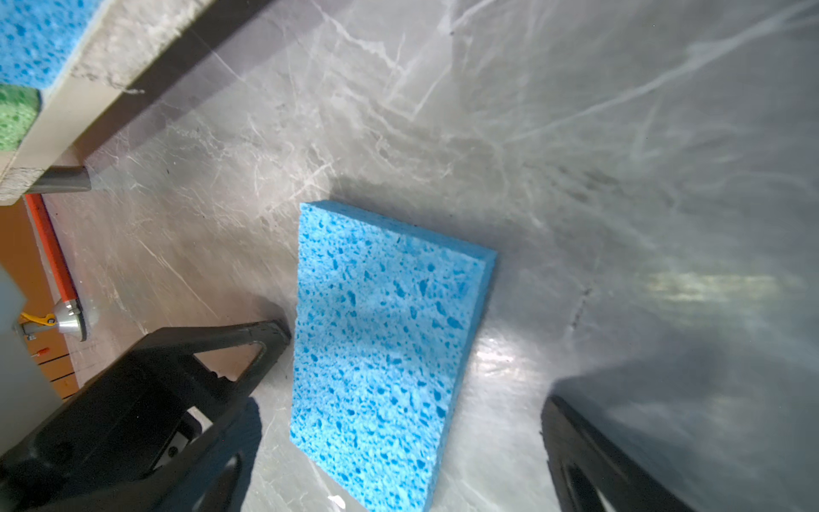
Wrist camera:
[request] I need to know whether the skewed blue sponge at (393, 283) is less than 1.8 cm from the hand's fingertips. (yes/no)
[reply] No
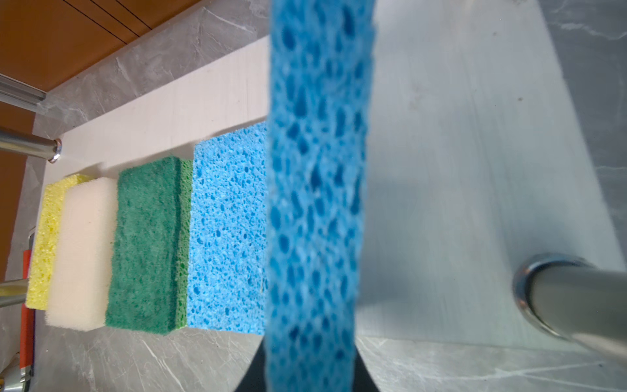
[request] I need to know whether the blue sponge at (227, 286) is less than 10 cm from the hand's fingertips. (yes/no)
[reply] Yes
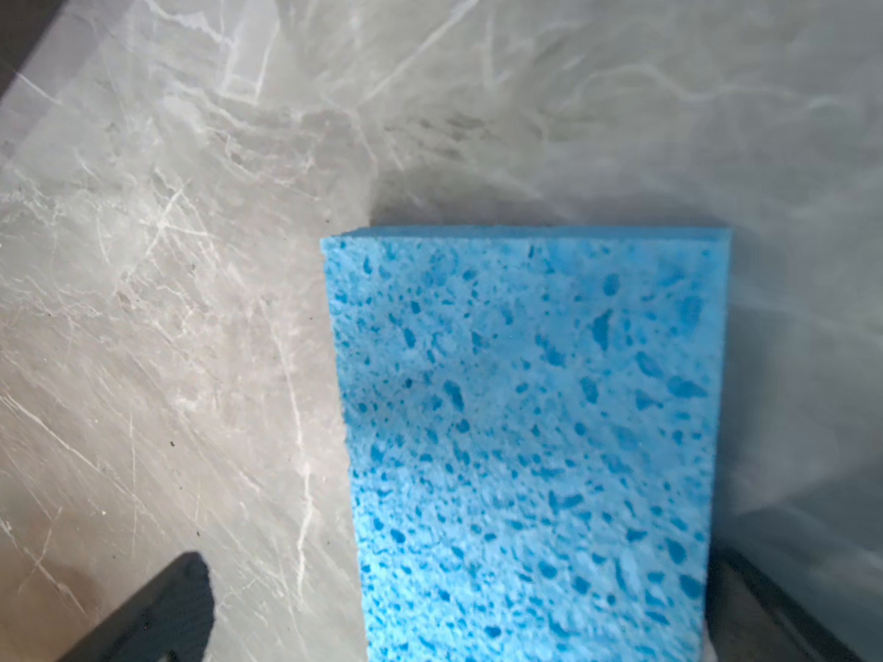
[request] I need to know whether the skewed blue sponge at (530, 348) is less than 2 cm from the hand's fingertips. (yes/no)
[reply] No
